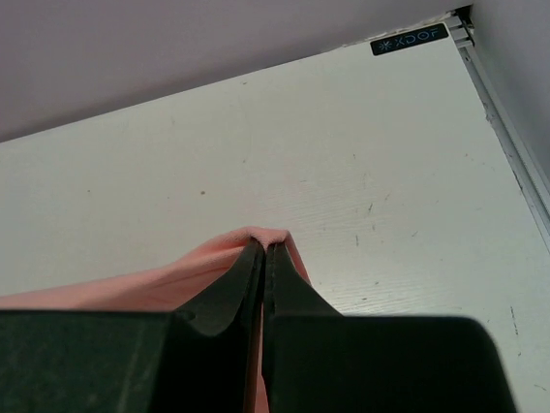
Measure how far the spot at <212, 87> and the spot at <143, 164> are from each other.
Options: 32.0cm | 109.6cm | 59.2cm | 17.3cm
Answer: 17.3cm
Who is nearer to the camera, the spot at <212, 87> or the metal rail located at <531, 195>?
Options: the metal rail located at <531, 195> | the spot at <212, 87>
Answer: the metal rail located at <531, 195>
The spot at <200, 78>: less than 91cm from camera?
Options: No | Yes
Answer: Yes
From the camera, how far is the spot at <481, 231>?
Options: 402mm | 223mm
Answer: 402mm
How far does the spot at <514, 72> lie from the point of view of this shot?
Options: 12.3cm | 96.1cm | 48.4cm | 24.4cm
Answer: 48.4cm
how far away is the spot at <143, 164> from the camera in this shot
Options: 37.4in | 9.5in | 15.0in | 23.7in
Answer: 23.7in
